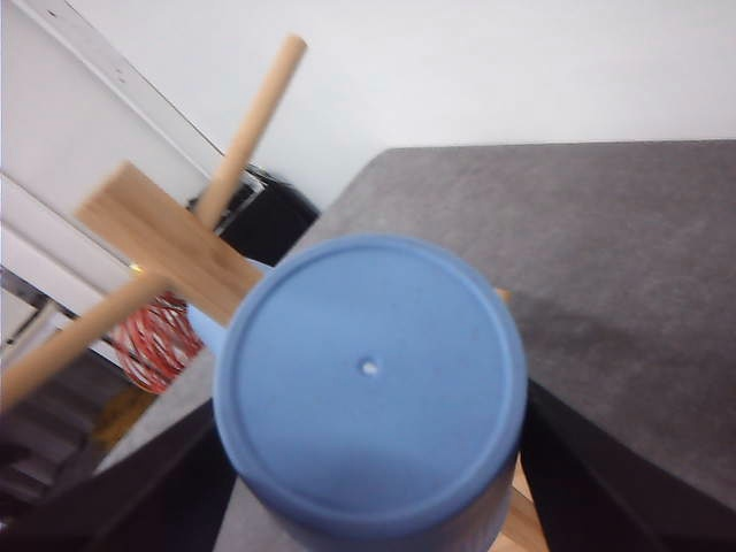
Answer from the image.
How much is the distance from point [155, 55] to point [603, 384]?
A: 0.680 m
B: 1.514 m
C: 1.015 m
D: 0.456 m

B: 1.514 m

What depth would a depth sensor at the camera report for point [482, 320]?
A: 0.673 m
B: 0.106 m
C: 0.196 m
D: 0.363 m

B: 0.106 m

closer to camera: point [155, 55] or point [699, 499]?
A: point [155, 55]
B: point [699, 499]

B: point [699, 499]

Determine whether point [470, 351] or point [559, 383] is closer to the camera.
A: point [559, 383]
B: point [470, 351]

B: point [470, 351]

From the camera, how far is point [159, 271]?
A: 0.335 m
B: 1.213 m
C: 0.176 m
D: 0.637 m

C: 0.176 m

